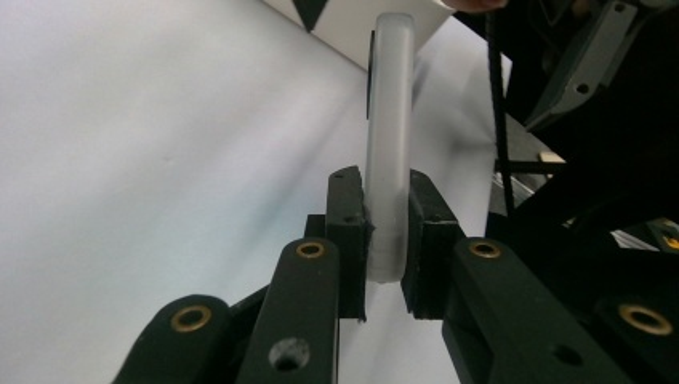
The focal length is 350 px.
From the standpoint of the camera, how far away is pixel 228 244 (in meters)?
0.215

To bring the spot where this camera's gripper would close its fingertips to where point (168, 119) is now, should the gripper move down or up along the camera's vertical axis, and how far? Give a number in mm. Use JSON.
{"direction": "up", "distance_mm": 52}

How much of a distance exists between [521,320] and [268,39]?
12.20 inches

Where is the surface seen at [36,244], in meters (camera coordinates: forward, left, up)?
(0.175, 0.154, -0.026)

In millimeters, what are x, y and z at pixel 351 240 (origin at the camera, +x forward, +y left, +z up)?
(80, -3, -11)

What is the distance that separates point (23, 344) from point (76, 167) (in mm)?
93

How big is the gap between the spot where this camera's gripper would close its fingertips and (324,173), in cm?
16.0

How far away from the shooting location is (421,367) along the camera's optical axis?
234 mm

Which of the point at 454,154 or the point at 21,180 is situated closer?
the point at 21,180

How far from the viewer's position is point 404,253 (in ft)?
0.292

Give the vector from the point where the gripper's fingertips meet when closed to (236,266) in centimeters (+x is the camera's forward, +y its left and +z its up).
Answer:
(10.0, 7.3, -4.3)

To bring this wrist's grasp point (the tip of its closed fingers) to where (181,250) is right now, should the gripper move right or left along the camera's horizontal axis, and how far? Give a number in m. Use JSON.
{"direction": "left", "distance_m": 0.102}

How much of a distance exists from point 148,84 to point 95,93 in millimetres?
32

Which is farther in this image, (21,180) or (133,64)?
(133,64)

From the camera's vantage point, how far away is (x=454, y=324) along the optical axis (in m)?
0.075

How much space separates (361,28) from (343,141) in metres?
0.103

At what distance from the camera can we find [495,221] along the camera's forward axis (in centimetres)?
39.3

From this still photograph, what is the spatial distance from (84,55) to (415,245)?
0.856ft

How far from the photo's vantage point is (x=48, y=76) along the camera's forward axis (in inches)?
8.45

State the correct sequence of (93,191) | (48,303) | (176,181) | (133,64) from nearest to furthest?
(48,303) < (93,191) < (176,181) < (133,64)

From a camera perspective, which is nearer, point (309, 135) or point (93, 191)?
point (93, 191)

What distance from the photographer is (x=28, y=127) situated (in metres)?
0.197

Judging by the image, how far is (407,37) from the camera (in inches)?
3.90

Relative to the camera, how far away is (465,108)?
15.24 inches

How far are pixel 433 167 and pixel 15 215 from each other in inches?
11.59

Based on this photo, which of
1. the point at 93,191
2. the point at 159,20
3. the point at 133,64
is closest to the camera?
the point at 93,191

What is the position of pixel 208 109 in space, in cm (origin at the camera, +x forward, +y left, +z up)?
(25.1, 9.4, 6.0)
